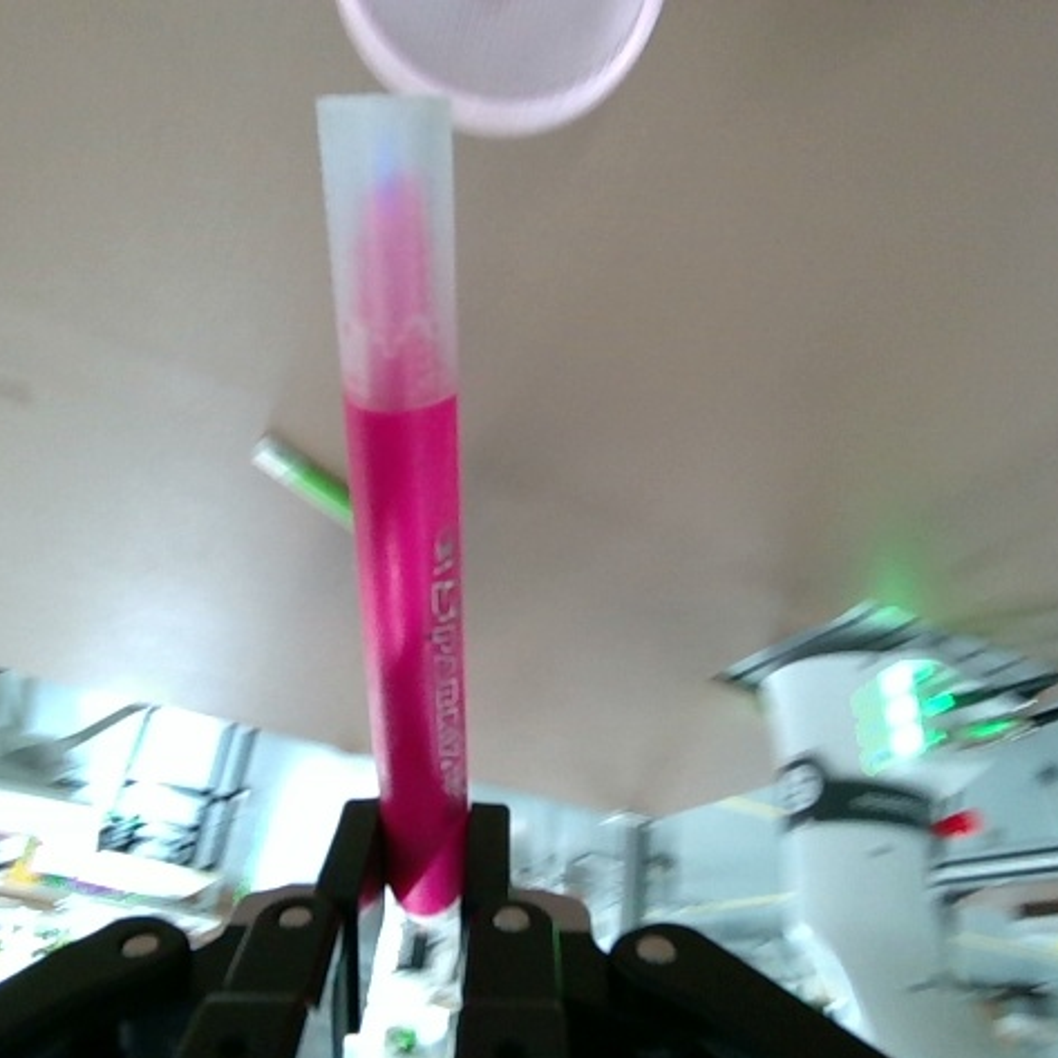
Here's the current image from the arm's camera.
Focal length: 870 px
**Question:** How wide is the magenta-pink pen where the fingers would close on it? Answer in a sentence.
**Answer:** For the magenta-pink pen, the width is 1.4 centimeters.

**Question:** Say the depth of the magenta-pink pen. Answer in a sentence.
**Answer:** The magenta-pink pen appears at a camera distance of 9.5 centimeters.

